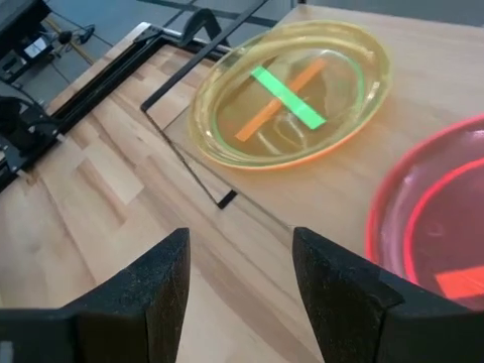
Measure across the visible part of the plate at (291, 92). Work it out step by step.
True size ~ 15.8 cm
Edge pixels: (193, 139), (384, 51)
Size in pixels = sqrt((384 - 193)**2 + (139 - 51)**2) = 210 px
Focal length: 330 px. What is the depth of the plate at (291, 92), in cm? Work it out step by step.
Distance = focal length * true size / size in pixels = 330 * 15.8 / 210 = 24.8 cm
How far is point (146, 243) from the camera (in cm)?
43.5
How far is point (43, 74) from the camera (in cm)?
326.4
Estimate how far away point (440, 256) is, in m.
0.158
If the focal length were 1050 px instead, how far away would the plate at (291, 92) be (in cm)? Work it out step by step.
Distance = focal length * true size / size in pixels = 1050 * 15.8 / 210 = 79.0 cm
